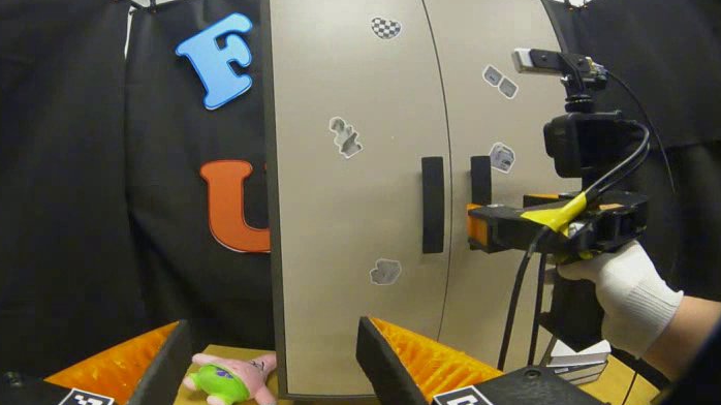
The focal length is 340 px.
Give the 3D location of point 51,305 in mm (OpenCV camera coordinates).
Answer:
(-667, 291, 466)

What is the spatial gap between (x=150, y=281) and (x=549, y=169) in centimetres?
105.8

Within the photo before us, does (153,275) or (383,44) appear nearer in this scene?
(383,44)

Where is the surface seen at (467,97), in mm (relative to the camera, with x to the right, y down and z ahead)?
(167, -170, 456)

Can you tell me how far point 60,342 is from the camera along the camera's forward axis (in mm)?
467

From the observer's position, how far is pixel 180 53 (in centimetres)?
81.6

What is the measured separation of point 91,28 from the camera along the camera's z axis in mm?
558

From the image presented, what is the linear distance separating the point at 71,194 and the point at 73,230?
10.2 centimetres

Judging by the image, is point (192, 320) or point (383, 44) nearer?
point (383, 44)

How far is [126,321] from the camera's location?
703 mm

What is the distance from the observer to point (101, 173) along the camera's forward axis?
661mm

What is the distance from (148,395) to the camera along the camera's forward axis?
0.074m

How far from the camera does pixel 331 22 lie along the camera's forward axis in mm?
426

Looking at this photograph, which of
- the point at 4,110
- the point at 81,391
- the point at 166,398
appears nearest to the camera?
the point at 81,391

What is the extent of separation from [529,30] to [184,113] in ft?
2.972

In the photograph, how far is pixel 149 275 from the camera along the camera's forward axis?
832 mm

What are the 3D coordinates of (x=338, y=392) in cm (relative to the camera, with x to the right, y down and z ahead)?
(-1.7, 39.7, 52.1)

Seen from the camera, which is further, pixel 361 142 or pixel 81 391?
pixel 361 142

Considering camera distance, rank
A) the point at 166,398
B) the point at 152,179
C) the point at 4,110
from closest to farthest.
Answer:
the point at 166,398 → the point at 4,110 → the point at 152,179

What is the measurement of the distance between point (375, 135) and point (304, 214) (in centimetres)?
15.8

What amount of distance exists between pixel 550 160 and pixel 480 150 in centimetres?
13.4

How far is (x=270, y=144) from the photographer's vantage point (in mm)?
437

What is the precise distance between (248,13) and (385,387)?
1.101 meters
